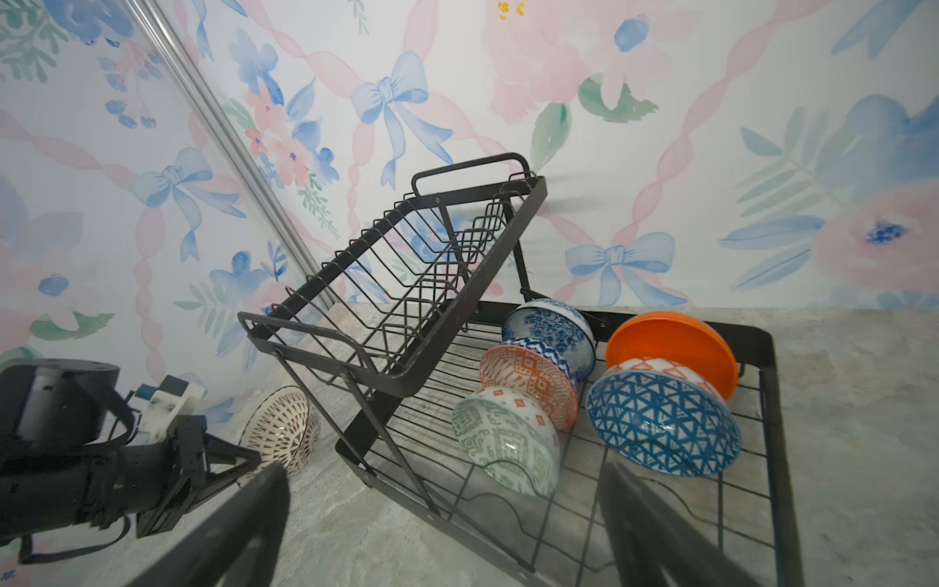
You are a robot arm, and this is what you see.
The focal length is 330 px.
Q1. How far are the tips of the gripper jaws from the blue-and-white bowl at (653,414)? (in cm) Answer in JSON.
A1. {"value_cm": 33.7}

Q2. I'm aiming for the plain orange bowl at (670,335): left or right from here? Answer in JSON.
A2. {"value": "right"}

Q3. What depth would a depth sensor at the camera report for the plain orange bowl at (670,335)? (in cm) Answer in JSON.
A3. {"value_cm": 34.0}

